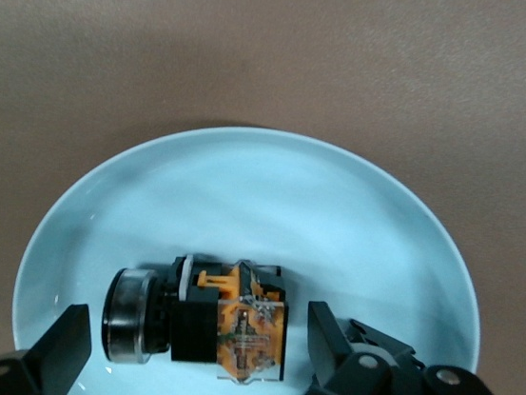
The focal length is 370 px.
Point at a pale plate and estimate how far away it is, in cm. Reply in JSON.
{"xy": [271, 197], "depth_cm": 14.5}
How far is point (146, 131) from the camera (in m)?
0.14
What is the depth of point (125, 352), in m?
0.14
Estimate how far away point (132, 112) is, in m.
0.14
